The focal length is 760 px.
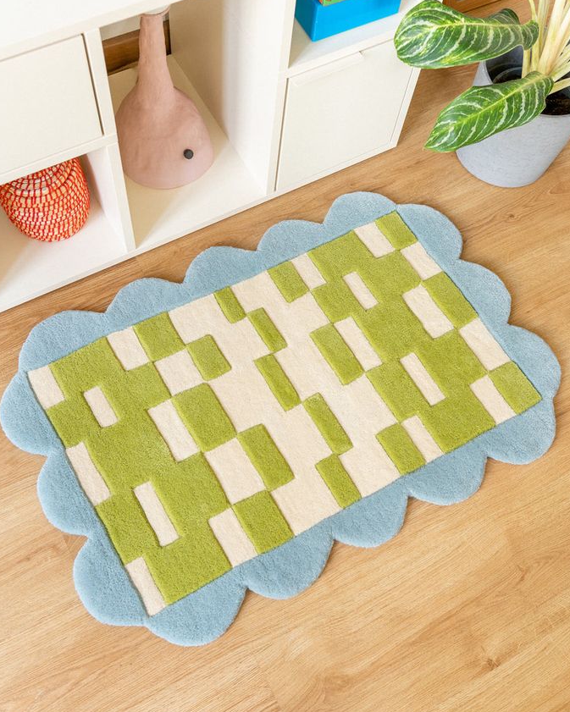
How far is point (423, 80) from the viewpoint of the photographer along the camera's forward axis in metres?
1.84

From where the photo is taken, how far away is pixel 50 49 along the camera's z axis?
102cm

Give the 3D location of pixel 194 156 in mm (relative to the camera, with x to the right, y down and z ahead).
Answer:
(-187, -413, 1568)

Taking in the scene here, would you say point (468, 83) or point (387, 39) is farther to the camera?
point (468, 83)

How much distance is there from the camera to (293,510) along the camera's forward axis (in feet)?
4.44

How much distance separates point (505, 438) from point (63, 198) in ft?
3.10

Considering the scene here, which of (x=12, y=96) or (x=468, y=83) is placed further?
(x=468, y=83)

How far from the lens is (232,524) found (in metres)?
1.33

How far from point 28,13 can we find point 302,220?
0.75 metres

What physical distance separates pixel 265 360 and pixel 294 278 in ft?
0.64

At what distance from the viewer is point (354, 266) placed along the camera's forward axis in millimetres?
1590

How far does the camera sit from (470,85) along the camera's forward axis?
1854mm

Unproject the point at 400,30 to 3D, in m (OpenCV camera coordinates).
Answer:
(0.20, -0.55, 1.29)

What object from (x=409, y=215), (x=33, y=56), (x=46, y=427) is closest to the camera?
(x=33, y=56)

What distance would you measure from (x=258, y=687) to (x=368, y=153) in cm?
112

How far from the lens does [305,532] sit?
1338 mm

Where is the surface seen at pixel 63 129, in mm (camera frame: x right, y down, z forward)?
(-338, -346, 1155)

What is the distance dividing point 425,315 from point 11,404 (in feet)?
2.70

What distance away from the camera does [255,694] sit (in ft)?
4.07

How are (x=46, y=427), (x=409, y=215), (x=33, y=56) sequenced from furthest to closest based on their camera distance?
1. (x=409, y=215)
2. (x=46, y=427)
3. (x=33, y=56)

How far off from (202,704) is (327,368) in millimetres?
631

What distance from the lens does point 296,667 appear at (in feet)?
4.13
